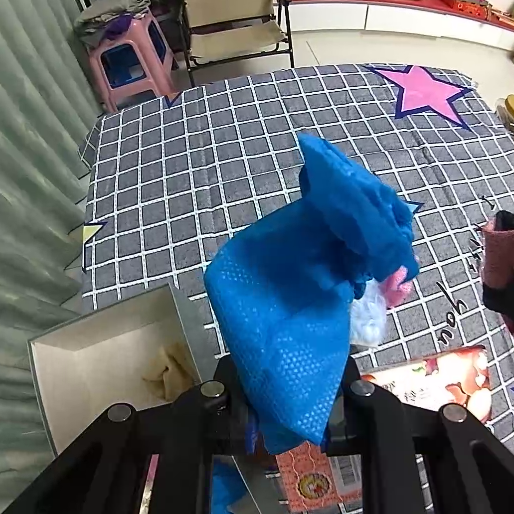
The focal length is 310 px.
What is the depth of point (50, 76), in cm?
78.7
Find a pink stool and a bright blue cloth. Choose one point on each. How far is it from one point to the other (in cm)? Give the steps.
Pink stool: at (130, 64), depth ≈ 112.7 cm
Bright blue cloth: at (282, 282), depth ≈ 8.0 cm
Offset in the image plane ≈ 116.7 cm
Depth offset = 112.7 − 8.0 = 104.7 cm
Distance = √(offset in the image plane² + depth offset²) = √(116.7² + 104.7²) = 156.8 cm
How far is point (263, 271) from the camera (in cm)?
8.0
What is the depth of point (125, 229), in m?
0.406
